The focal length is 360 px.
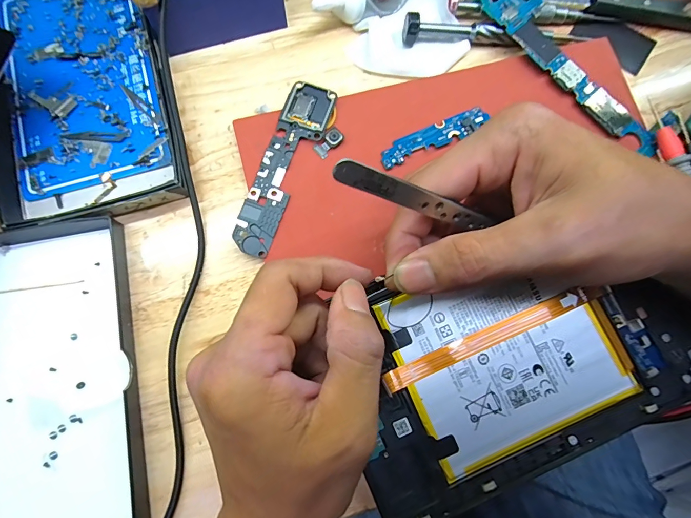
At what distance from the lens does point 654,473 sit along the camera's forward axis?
0.895 meters

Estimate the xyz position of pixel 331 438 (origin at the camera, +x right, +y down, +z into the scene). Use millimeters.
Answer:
(-5, 63, 125)

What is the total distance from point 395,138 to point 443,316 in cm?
11.1

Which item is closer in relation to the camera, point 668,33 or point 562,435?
point 562,435

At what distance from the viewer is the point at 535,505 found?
0.295 metres

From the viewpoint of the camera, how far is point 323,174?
0.715 feet

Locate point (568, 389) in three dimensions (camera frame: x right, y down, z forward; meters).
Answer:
(0.118, 0.070, 0.196)

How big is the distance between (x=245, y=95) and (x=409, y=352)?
18.8cm

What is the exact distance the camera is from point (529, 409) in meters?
0.193

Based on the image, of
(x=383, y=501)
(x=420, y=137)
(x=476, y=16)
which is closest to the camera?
(x=383, y=501)

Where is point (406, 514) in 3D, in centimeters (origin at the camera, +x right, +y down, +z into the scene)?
(3.0, 12.7, 17.9)

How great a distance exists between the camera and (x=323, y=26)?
245mm

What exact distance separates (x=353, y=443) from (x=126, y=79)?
0.246 m

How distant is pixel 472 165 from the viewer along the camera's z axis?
0.144 meters

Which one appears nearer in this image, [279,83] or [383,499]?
[383,499]

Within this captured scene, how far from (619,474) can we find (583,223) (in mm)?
269

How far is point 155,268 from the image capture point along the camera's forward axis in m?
0.210

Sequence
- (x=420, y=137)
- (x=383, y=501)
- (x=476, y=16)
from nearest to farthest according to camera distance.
(x=383, y=501) < (x=420, y=137) < (x=476, y=16)

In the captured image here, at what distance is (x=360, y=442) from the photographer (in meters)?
0.126

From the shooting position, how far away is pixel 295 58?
0.240 meters

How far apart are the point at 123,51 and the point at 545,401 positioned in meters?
0.324

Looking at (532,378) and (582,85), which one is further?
(582,85)

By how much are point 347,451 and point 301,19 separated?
10.26 inches
